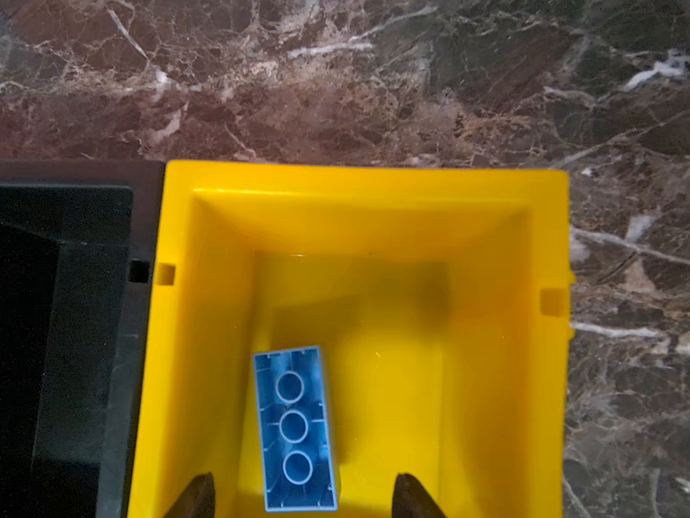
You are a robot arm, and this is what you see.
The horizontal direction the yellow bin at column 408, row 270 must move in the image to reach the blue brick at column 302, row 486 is left.
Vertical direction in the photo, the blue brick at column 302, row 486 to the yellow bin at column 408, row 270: up.
